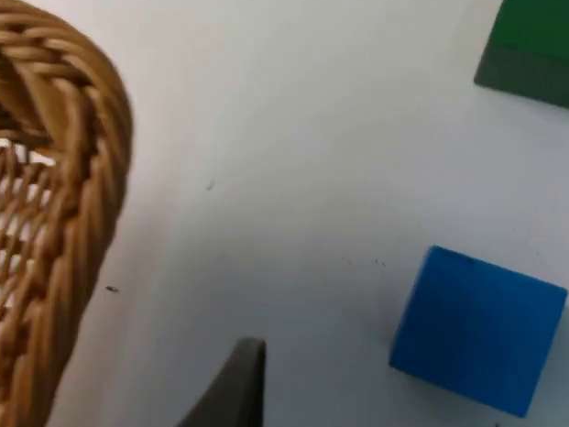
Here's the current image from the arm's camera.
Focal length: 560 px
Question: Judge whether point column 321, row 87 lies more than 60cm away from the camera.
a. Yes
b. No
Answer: b

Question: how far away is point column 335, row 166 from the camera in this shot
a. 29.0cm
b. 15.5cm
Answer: a

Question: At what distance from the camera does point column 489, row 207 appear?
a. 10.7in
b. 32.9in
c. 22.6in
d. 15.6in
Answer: a

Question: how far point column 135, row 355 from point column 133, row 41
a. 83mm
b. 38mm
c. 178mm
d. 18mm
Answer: c

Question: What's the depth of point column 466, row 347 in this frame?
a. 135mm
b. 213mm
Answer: b

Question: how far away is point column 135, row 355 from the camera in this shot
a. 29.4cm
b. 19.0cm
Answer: a

